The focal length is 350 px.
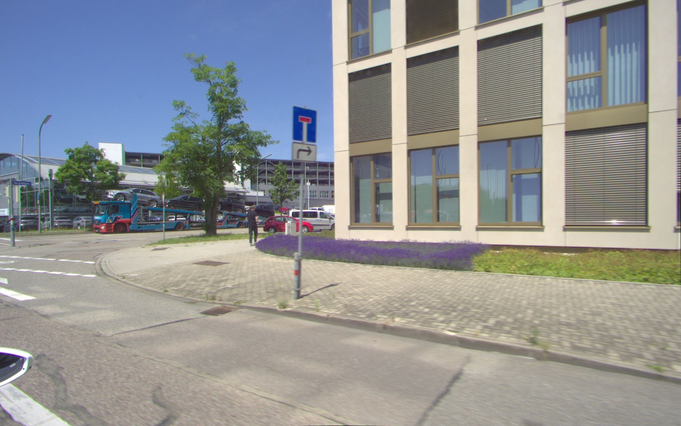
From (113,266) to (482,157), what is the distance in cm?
1362

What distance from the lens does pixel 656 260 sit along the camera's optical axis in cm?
913

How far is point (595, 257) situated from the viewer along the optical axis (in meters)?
9.70

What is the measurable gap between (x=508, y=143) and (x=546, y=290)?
727 centimetres

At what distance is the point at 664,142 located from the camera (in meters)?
10.1

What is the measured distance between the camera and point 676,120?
9.90 metres

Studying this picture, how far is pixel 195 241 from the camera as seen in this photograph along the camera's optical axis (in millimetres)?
20327

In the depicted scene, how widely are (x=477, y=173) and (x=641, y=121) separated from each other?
4775mm

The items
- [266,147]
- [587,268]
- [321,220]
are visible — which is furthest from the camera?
[321,220]

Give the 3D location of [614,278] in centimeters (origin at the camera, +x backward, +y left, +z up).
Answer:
(-747, -586, -122)

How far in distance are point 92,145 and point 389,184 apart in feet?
105

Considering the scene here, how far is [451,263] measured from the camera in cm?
914

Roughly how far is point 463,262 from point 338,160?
27.1 feet

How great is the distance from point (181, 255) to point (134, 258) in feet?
5.42

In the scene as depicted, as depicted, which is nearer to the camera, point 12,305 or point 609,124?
point 12,305

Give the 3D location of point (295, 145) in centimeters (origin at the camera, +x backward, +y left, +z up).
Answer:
(-629, 81, 129)

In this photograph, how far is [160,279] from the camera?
9311mm

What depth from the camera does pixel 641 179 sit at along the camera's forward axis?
10.4 metres

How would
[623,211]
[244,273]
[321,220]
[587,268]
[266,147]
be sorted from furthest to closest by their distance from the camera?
1. [321,220]
2. [266,147]
3. [623,211]
4. [244,273]
5. [587,268]

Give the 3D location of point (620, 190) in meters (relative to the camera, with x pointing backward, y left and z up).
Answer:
(-10.72, -8.60, 0.86)

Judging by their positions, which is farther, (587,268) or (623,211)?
(623,211)

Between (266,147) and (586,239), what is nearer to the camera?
(586,239)

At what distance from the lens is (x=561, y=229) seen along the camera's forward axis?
11.4m
